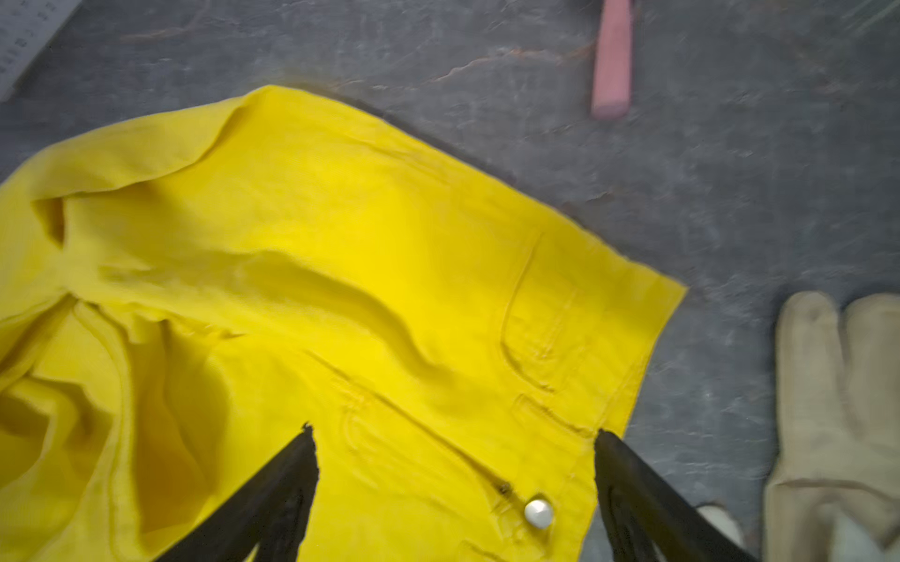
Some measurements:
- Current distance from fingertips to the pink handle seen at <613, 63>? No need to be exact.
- 0.26 m
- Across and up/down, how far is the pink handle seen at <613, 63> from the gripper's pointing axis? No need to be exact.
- 0.12 m right / 0.11 m up
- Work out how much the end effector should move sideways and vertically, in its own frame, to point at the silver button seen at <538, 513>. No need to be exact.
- 0.06 m right / 0.14 m down
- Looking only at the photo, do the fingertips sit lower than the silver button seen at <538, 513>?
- no
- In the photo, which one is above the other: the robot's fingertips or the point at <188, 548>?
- the robot's fingertips
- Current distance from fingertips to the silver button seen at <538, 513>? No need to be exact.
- 0.16 m
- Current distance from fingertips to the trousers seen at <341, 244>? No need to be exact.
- 0.20 m
